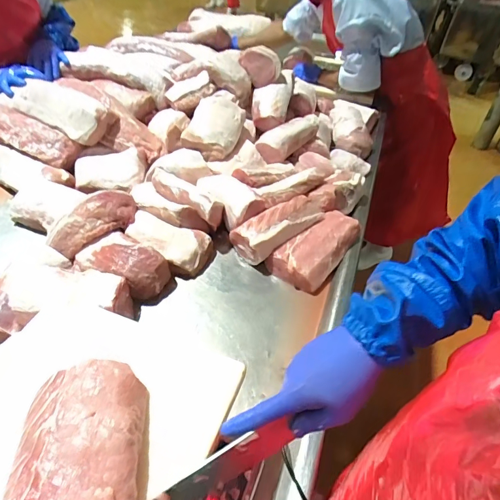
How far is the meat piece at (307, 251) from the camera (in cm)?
79.7
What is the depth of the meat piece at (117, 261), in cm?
72.5
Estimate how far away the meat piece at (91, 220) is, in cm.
76.0
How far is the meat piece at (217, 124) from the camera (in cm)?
96.8
